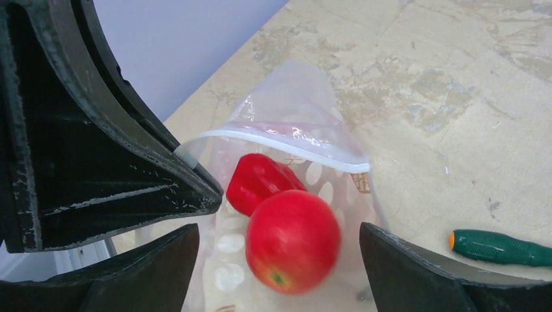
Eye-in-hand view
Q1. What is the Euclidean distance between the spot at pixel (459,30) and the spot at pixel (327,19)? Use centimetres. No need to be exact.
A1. 21

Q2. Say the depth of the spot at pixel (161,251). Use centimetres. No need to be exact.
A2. 10

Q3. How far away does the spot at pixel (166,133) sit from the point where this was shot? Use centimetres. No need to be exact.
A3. 13

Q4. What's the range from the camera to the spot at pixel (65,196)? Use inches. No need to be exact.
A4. 4

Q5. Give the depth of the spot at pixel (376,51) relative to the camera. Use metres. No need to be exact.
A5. 0.41

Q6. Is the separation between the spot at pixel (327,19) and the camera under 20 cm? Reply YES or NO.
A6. NO

